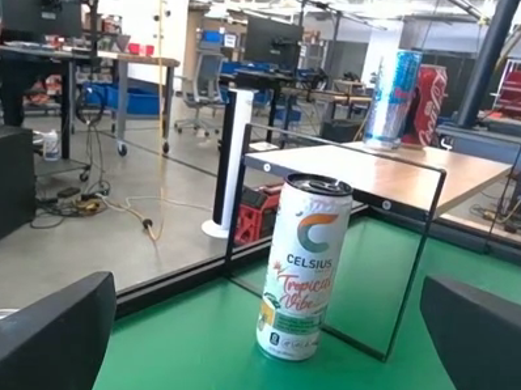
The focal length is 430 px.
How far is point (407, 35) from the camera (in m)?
3.848
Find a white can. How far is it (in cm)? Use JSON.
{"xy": [316, 198], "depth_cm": 31.3}
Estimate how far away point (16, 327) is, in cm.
7.2
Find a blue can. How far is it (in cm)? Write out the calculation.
Position in the image: (394, 88)
Edges: (374, 94), (411, 103)
Apparent size = sqrt((411 - 374)**2 + (103 - 94)**2) = 38 px
Real size ~ 5.2 cm
Depth = focal length * real size / apparent size = 430 * 5.2 / 38 = 58.8 cm
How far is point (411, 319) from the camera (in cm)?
45.7
